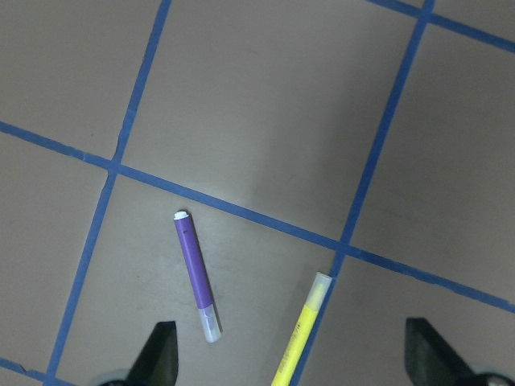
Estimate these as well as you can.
What is the remaining forward travel for the fingers to reach the purple pen near [183, 221] (millimeters)? No need to be exact.
204
Looking at the gripper, is the purple pen near [183, 221] off to its left or its right?
left
